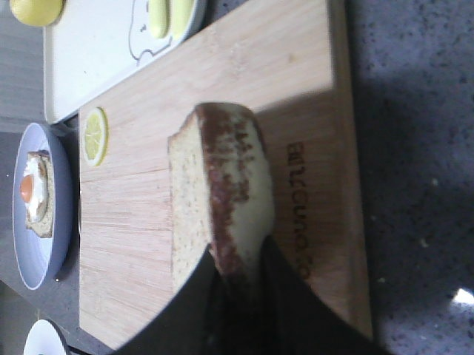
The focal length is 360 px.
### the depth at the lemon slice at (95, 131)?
36.3cm.

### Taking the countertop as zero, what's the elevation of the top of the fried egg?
3.6cm.

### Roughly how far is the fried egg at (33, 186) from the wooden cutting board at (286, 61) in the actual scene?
42.2cm.

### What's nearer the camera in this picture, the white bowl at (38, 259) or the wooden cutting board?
The wooden cutting board.

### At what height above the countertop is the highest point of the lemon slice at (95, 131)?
2.0cm.

